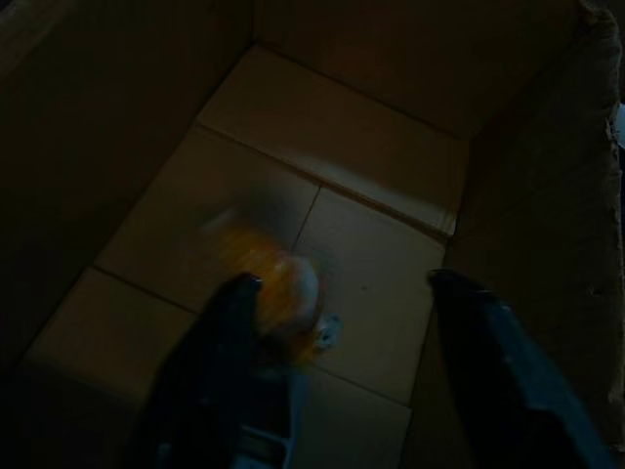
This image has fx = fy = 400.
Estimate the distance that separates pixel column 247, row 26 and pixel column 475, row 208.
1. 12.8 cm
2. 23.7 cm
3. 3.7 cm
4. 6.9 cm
2
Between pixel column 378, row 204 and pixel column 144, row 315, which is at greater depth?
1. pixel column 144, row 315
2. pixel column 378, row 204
2
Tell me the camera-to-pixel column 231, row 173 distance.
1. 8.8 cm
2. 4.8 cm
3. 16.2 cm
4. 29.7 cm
4
